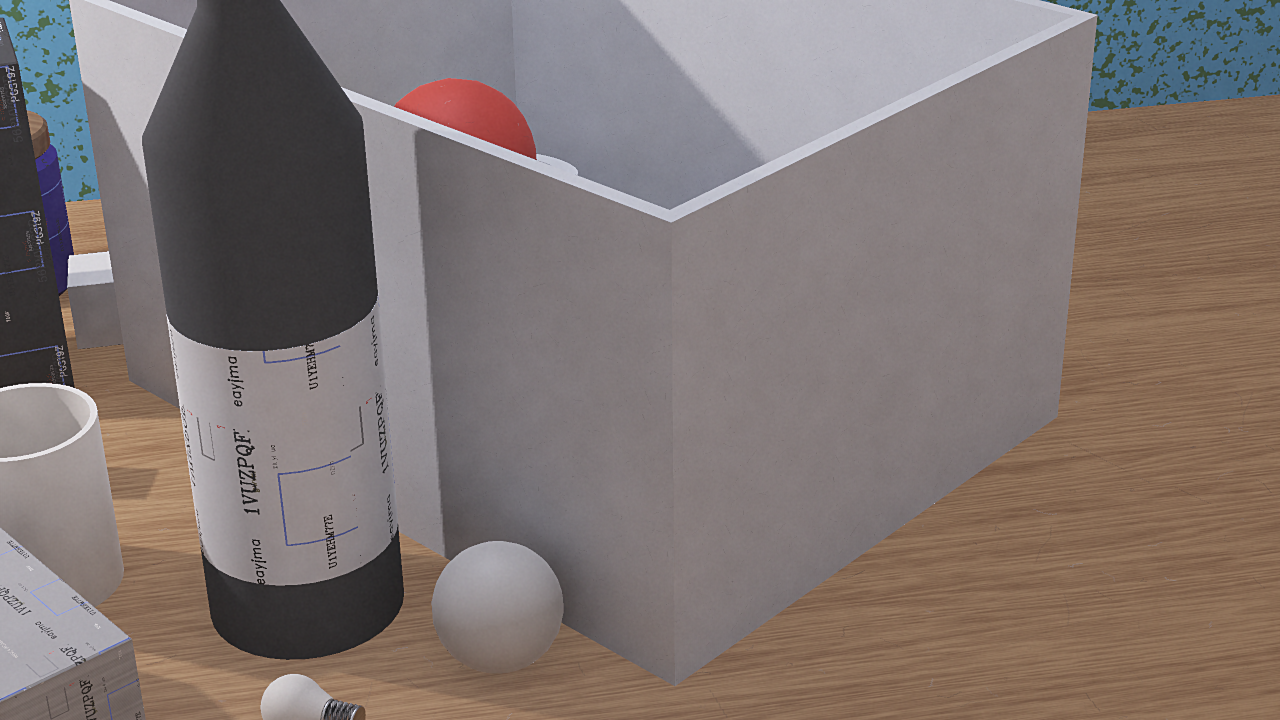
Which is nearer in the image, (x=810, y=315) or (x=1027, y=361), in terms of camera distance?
(x=810, y=315)

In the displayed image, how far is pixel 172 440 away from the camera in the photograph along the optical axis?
1.059 metres

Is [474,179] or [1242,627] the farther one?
[1242,627]

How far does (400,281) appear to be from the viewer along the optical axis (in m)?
0.903

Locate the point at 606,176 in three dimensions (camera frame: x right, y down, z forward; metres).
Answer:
(-0.020, -0.110, 1.227)

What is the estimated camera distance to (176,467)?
40.78 inches

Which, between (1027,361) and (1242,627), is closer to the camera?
(1242,627)

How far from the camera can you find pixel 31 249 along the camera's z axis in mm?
1054

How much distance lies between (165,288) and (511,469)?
0.171m

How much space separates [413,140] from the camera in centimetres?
85.9

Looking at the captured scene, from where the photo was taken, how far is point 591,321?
822 millimetres

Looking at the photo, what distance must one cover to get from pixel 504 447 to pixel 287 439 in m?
0.102

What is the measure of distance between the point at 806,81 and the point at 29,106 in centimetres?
71.2

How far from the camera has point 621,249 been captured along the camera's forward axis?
0.793 meters

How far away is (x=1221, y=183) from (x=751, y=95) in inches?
14.68

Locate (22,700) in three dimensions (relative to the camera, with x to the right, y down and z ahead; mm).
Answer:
(-234, 129, 772)

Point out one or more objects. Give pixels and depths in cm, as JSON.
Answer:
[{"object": "ball", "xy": [497, 607], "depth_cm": 85.1}]

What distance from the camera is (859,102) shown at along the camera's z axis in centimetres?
106.9
